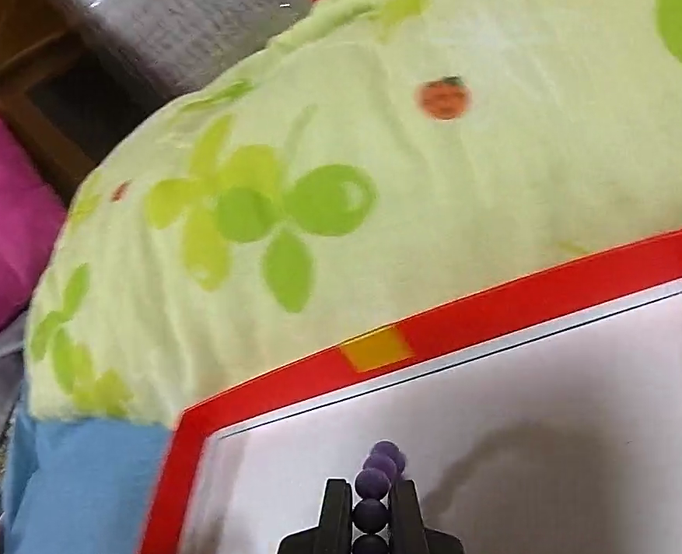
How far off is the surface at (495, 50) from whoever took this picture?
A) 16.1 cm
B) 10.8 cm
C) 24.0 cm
A) 16.1 cm

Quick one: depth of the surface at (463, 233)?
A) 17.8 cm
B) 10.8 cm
A) 17.8 cm

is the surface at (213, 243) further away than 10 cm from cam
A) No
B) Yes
B) Yes

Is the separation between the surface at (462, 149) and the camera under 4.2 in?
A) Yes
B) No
B) No

